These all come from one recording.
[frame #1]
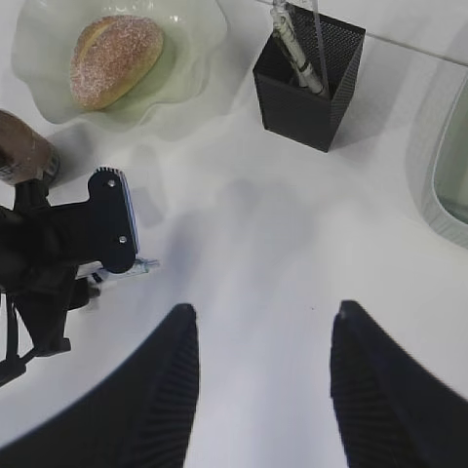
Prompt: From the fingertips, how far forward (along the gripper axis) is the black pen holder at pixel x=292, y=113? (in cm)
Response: 33.2 cm

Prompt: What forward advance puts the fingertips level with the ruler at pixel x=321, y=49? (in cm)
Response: 35.1 cm

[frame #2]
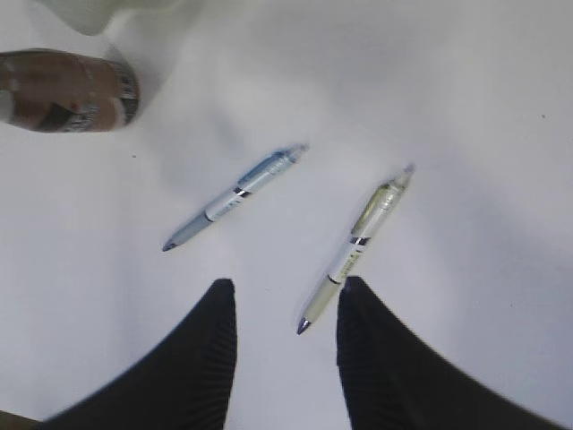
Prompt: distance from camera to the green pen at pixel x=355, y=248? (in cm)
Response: 31.1 cm

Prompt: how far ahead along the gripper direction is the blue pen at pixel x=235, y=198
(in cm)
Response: 20.9 cm

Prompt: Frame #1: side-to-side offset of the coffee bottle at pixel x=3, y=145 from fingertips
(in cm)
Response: Left by 22.2 cm

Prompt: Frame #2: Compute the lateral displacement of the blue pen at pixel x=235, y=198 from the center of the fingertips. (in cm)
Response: Left by 3.5 cm

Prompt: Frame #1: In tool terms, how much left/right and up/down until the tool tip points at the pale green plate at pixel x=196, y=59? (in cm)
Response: Left by 6.4 cm, then up by 1.1 cm

